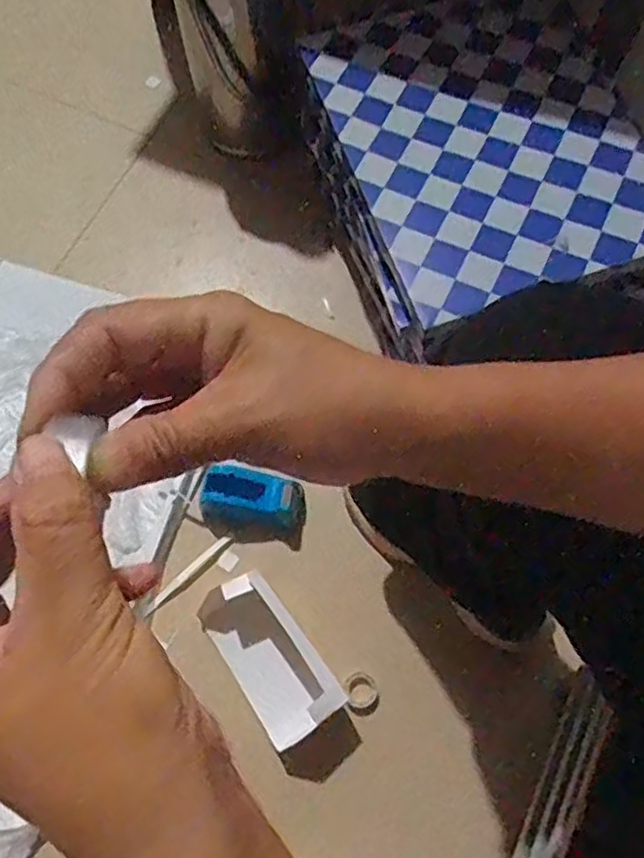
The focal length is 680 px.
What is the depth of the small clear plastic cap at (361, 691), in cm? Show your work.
Opposite edges: (360, 671), (360, 711)
Actual size ≈ 4.3 cm
Size in the image = 711 - 671 = 40 px
Depth = focal length * actual size / size in the image = 680 * 4.3 / 40 = 73.1 cm
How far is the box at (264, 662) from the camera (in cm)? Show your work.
Opposite edges: (220, 585), (316, 729)
Actual size ≈ 18.2 cm
Size in the image = sqrt((316 - 220)^2 + (729 - 585)^2) = 173 px
Depth = focal length * actual size / size in the image = 680 * 18.2 / 173 = 71.5 cm
